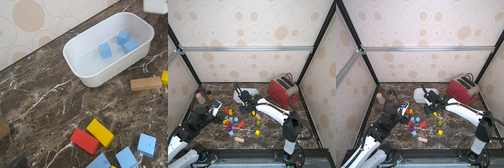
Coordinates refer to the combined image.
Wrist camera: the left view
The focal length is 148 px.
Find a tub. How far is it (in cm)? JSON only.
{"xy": [97, 79], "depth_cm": 37.4}
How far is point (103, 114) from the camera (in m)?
0.365
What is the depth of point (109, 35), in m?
0.502
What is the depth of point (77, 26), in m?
0.591
